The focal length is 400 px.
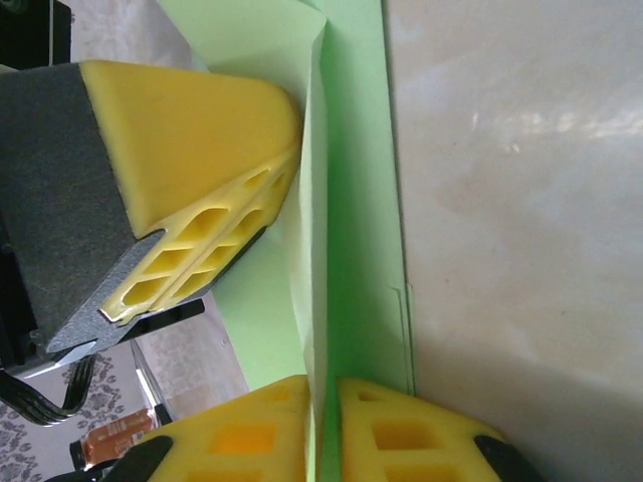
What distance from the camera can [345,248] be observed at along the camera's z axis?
0.088 m

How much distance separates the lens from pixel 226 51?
0.097m

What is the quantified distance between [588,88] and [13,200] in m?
0.095

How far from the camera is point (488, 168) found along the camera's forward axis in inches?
2.20

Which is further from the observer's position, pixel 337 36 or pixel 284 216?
pixel 284 216

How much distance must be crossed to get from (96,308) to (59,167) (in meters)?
0.028

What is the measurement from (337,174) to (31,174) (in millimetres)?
59

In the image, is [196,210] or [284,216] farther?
[284,216]

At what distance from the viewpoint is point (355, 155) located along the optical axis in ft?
0.259

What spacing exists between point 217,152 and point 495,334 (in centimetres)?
5.8

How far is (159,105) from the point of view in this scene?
0.235ft

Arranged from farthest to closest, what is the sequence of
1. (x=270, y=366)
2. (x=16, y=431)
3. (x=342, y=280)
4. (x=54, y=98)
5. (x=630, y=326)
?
1. (x=16, y=431)
2. (x=270, y=366)
3. (x=342, y=280)
4. (x=54, y=98)
5. (x=630, y=326)

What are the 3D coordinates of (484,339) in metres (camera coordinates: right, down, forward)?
(0.026, 0.015, 0.063)

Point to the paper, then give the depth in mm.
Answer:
[347,201], 84 mm

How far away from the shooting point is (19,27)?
12.1cm

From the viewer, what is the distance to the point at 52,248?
74 mm

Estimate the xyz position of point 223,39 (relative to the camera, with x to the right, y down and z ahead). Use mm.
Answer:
(-24, -50, 96)

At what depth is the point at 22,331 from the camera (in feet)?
0.299
